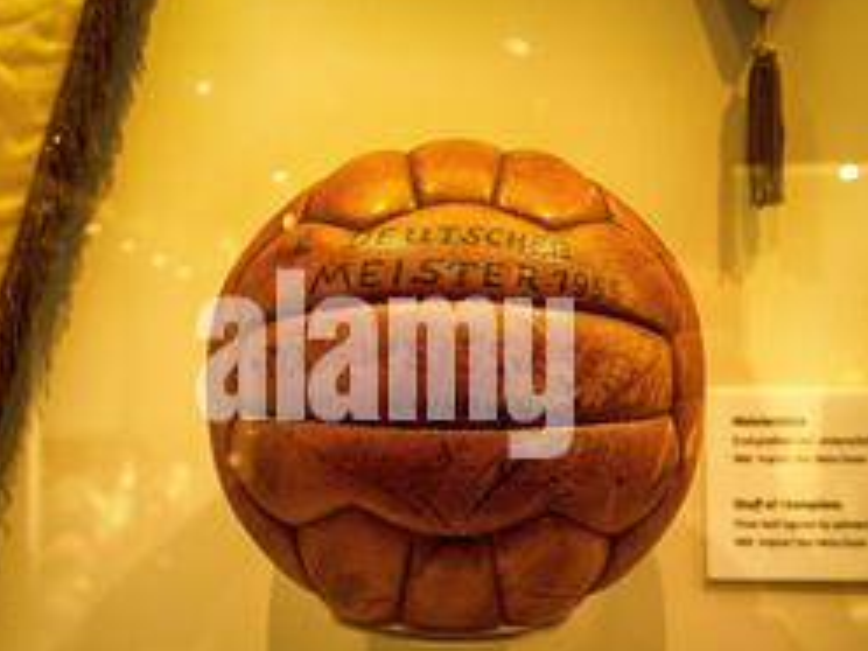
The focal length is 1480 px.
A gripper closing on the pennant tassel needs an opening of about 1.8 cm.
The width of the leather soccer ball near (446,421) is 20.4 cm.
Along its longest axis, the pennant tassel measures 8.3 cm.
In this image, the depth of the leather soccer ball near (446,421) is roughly 58.7 cm.
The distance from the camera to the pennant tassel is 76.3 cm.
